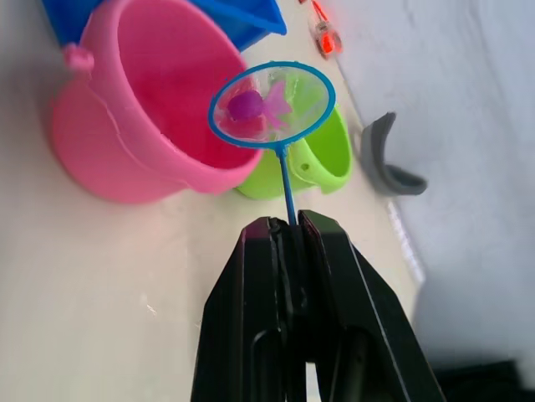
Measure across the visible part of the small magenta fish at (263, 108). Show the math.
Actual size ≈ 3.3 cm
Opposite edges: (232, 118), (286, 102)
Size in pixels = sqrt((286 - 232)^2 + (118 - 102)^2) = 56 px
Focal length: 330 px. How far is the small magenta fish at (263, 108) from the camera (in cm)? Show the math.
Depth = focal length * actual size / size in pixels = 330 * 3.3 / 56 = 19.4 cm
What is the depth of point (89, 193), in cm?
21.0
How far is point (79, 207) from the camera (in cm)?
20.4
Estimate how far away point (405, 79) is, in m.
0.673
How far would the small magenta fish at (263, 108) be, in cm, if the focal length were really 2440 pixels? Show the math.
Depth = focal length * actual size / size in pixels = 2440 * 3.3 / 56 = 143.8 cm
